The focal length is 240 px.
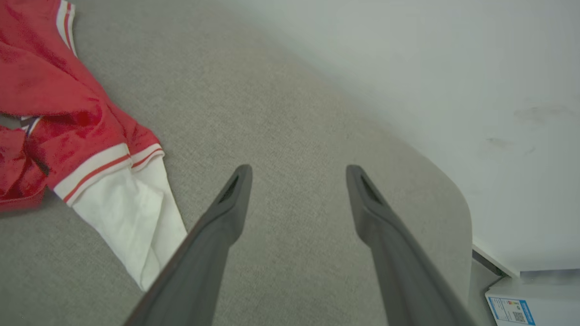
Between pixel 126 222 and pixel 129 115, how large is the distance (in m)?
0.115

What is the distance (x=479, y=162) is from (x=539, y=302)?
49.3 cm

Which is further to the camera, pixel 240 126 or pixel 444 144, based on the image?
pixel 444 144

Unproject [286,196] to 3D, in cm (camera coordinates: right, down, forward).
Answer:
(-0.4, 3.8, 26.9)

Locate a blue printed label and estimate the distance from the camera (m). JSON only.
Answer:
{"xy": [511, 311], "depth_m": 0.677}

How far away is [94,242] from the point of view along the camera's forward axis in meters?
0.198

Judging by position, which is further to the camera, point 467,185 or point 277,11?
point 467,185

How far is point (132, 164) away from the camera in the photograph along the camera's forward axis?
0.213 meters

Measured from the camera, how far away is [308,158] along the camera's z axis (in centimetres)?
30.1

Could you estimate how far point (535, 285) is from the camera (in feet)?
2.216

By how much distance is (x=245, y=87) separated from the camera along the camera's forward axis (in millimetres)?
311

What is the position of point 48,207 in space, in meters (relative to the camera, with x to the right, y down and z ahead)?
(-0.206, 0.038, 0.196)

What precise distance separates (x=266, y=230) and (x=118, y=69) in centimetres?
24.4

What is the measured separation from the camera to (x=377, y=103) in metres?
0.533

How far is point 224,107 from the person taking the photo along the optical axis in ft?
0.938

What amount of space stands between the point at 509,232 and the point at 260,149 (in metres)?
0.761

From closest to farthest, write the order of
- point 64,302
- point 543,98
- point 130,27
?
point 64,302 < point 130,27 < point 543,98

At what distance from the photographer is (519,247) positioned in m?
0.647
